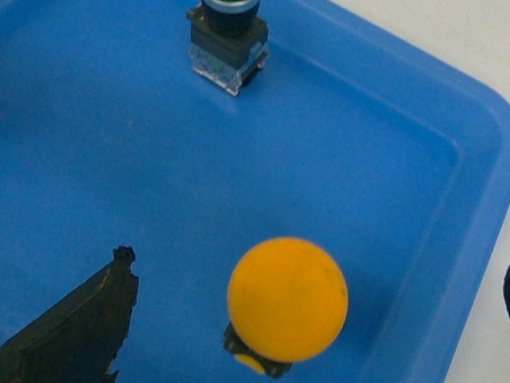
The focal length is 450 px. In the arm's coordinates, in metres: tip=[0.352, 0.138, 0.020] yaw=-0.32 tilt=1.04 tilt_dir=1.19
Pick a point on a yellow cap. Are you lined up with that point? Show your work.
Yellow cap: pixel (286, 298)
Where the gripper would land if it went straight down: (294, 311)
Offset right in the image: about -0.003 m
Offset up in the image: about 0.003 m
Image right, in the arm's axes = (cos(yaw), sin(yaw)) = (cos(-0.32), sin(-0.32)) = (0.949, -0.315)
Image up, in the arm's axes = (-sin(yaw), cos(yaw)) = (0.315, 0.949)
Move = offset right * image right + offset up * image up = -0.003 * (0.949, -0.315) + 0.003 * (0.315, 0.949) = (-0.002, 0.004) m
New position = tip + move = (0.352, 0.138) + (-0.002, 0.004) = (0.350, 0.142) m
Distance to move = sqrt((-0.002)^2 + 0.004^2) = 0.004 m
Lined up (within 0.02 m)? 0.004 < 0.02, so yes
